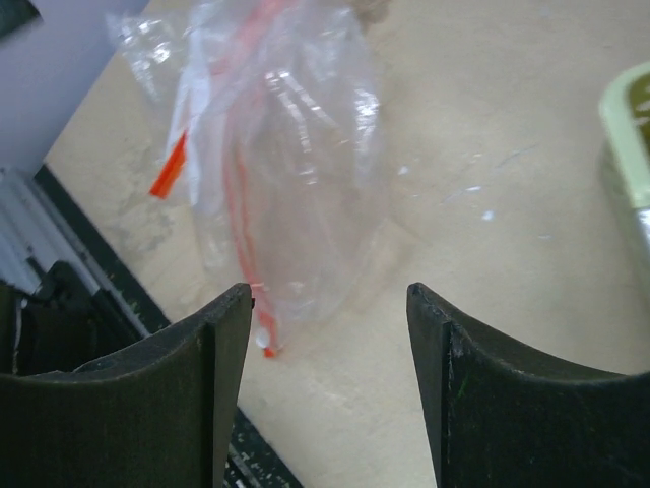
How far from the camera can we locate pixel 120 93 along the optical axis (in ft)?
1.524

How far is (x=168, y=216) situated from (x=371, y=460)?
0.285 metres

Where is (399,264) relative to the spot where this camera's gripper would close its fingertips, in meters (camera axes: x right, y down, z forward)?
(0.050, -0.005, 0.139)

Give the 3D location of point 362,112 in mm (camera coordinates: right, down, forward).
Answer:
(25, -111, 323)

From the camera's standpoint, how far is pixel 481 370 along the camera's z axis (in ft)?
0.250

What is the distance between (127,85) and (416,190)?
0.375 m

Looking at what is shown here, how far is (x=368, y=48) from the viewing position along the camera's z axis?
33.7 cm

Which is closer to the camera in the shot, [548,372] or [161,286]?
[548,372]

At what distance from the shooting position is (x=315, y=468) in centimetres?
28.2

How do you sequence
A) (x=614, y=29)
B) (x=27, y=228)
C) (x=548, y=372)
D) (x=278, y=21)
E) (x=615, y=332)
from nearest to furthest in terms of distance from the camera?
1. (x=548, y=372)
2. (x=615, y=332)
3. (x=614, y=29)
4. (x=278, y=21)
5. (x=27, y=228)

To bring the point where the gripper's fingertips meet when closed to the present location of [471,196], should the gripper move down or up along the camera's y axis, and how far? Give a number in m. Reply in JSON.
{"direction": "up", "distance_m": 0.053}

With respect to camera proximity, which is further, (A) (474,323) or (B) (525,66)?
(B) (525,66)

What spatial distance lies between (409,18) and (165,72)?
0.755ft

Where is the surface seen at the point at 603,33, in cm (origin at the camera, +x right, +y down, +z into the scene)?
(18.4, -14.6, 26.6)

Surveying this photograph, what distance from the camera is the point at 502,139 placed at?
278mm

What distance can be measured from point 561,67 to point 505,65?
37 millimetres

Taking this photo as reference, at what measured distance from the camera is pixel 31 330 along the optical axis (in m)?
0.323

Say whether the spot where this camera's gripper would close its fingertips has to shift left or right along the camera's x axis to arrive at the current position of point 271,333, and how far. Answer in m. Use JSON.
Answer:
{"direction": "left", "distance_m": 0.047}

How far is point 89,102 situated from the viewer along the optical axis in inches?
19.14

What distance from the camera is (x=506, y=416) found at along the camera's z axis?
6.5cm

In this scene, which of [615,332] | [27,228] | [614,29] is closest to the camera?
[615,332]

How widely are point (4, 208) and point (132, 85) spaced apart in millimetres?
236

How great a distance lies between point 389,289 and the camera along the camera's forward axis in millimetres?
288

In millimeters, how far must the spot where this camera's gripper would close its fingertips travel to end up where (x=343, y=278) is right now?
155

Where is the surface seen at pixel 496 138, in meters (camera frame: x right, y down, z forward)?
(0.116, -0.078, 0.280)

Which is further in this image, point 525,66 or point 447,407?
point 525,66

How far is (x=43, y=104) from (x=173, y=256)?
30.7 cm
